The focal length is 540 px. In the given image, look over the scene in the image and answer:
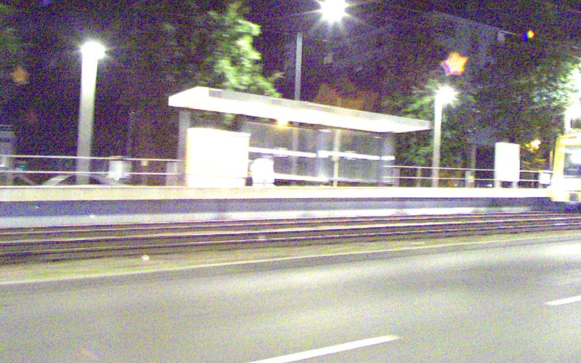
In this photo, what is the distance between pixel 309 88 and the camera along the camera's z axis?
8003cm

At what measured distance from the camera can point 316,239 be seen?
1197 centimetres

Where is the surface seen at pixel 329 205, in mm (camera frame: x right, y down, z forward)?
(1379, 867, 20837)

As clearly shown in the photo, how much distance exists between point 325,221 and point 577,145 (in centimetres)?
1683

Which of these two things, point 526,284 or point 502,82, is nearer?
point 526,284

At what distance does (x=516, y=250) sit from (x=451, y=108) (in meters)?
33.8

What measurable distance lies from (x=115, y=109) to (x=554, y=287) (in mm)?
44859

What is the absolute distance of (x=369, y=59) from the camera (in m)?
73.5

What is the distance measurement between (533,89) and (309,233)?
44.0 meters

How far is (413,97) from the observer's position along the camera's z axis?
4045cm

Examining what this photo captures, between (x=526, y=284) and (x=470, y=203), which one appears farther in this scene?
(x=470, y=203)

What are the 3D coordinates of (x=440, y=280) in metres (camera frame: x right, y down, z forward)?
(1.98, 1.28, 7.68)

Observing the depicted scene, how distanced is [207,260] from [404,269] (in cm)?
293

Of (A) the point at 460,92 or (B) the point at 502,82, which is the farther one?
(B) the point at 502,82

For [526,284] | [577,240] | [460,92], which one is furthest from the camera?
[460,92]

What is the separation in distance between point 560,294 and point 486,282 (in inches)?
35.3

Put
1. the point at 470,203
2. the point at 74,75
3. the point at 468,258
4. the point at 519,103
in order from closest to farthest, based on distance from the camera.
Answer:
the point at 468,258, the point at 470,203, the point at 519,103, the point at 74,75

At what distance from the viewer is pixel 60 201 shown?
14.8 metres

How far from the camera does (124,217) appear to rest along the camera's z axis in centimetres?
1597

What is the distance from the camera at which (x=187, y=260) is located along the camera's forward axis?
26.4 ft

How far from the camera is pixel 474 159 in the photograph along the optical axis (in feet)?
266

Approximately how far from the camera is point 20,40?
934 inches

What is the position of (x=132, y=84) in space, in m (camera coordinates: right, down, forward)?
(-8.89, -5.24, 29.47)
